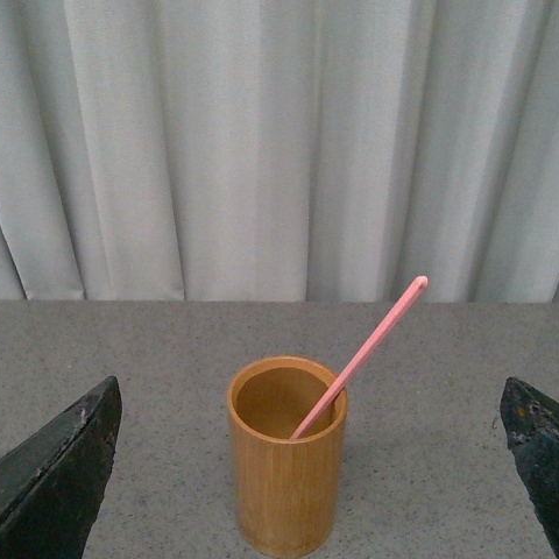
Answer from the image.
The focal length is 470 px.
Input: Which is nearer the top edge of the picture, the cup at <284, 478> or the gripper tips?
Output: The gripper tips.
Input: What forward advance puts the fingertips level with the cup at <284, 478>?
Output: 11.5 cm.
